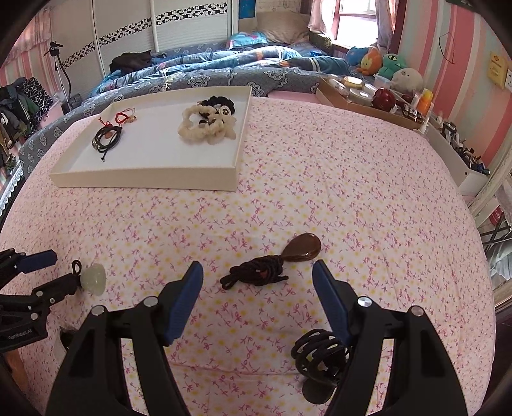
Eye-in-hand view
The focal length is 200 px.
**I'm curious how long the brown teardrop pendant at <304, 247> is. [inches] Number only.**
1.3

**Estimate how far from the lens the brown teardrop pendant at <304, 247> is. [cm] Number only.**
16.6

